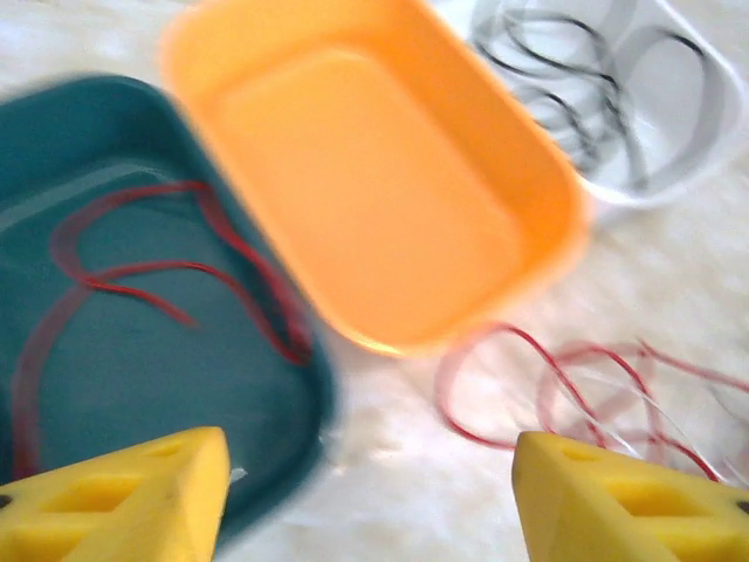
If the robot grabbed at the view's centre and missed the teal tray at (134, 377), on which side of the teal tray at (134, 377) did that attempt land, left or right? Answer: right
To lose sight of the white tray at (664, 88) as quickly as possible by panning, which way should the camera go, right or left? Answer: left
